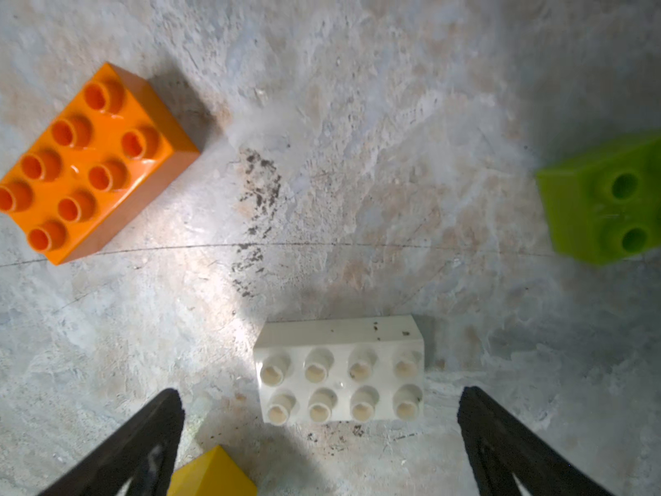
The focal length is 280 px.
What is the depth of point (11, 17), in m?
0.099
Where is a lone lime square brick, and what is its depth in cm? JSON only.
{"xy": [624, 197], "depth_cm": 8.3}
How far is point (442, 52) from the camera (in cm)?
9.6
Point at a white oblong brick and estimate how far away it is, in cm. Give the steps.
Position in the image: (341, 373)
Edges: (256, 376), (424, 367)
Apparent span = sqrt((424 - 256)^2 + (376 - 367)^2) = 168 px
True span: about 6.3 cm
Distance = focal length * true span / apparent span = 280 * 6.3 / 168 = 10.5 cm
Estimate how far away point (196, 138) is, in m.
0.106
